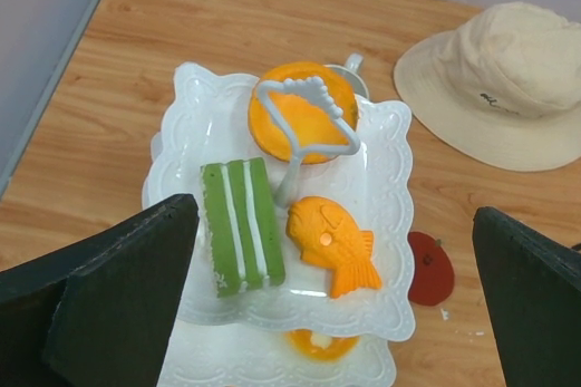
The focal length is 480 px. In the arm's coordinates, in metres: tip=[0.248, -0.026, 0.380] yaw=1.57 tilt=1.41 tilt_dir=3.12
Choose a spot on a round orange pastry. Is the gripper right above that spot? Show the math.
Round orange pastry: pixel (322, 348)
Spot straight below the gripper: (297, 301)
Gap right in the image ≈ 0.028 m
Gap up in the image ≈ -0.006 m
Image right, in the arm's axes = (cos(yaw), sin(yaw)) = (cos(1.57), sin(1.57)) = (0.001, 1.000)
Image up, in the arm's axes = (-sin(yaw), cos(yaw)) = (-1.000, 0.001)
Move = gap right * image right + gap up * image up = 0.028 * (0.001, 1.000) + (-0.006) * (-1.000, 0.001) = (0.006, 0.028) m
Goal = tip + move = (0.248, -0.026) + (0.006, 0.028) = (0.254, 0.002) m
Length of the move = sqrt(0.006^2 + 0.028^2) = 0.029 m
Lined up (within 0.02 m)? 0.029 >= 0.02, so no
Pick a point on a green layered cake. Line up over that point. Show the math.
Green layered cake: pixel (238, 192)
Spot straight below the gripper: (297, 301)
Gap right in the image ≈ -0.035 m
Gap up in the image ≈ 0.045 m
Image right, in the arm's axes = (cos(yaw), sin(yaw)) = (cos(1.57), sin(1.57)) = (0.001, 1.000)
Image up, in the arm's axes = (-sin(yaw), cos(yaw)) = (-1.000, 0.001)
Move = gap right * image right + gap up * image up = -0.035 * (0.001, 1.000) + 0.045 * (-1.000, 0.001) = (-0.045, -0.035) m
Goal = tip + move = (0.248, -0.026) + (-0.045, -0.035) = (0.203, -0.061) m
Length of the move = sqrt((-0.045)^2 + (-0.035)^2) = 0.057 m
Already lined up (within 0.02 m)? 0.057 >= 0.02, so no
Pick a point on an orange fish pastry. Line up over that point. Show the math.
Orange fish pastry: pixel (336, 245)
Spot straight below the gripper: (297, 301)
Gap right in the image ≈ 0.018 m
Gap up in the image ≈ 0.027 m
Image right, in the arm's axes = (cos(yaw), sin(yaw)) = (cos(1.57), sin(1.57)) = (0.001, 1.000)
Image up, in the arm's axes = (-sin(yaw), cos(yaw)) = (-1.000, 0.001)
Move = gap right * image right + gap up * image up = 0.018 * (0.001, 1.000) + 0.027 * (-1.000, 0.001) = (-0.027, 0.018) m
Goal = tip + move = (0.248, -0.026) + (-0.027, 0.018) = (0.221, -0.008) m
Length of the move = sqrt((-0.027)^2 + 0.018^2) = 0.032 m
Already lined up (within 0.02 m)? 0.032 >= 0.02, so no
